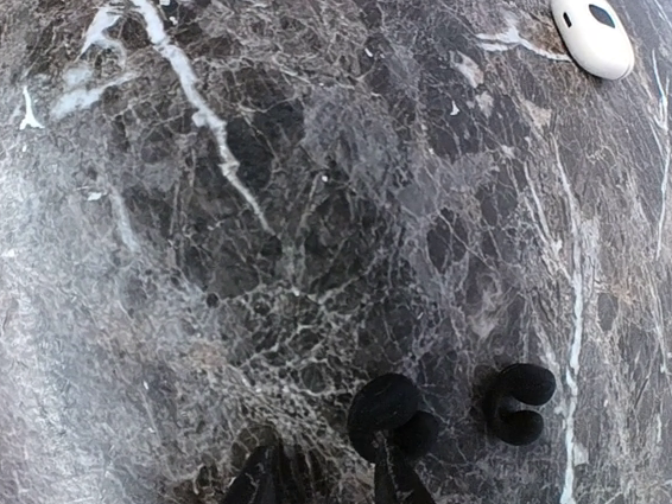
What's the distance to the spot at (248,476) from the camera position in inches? Measured from the camera, the spot at (248,476) is 3 in away.
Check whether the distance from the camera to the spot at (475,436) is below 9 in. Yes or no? Yes.
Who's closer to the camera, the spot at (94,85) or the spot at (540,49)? Between the spot at (540,49) and the spot at (94,85), the nearer to the camera turns out to be the spot at (94,85).
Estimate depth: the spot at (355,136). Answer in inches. Looking through the camera, the spot at (355,136) is about 5 in away.
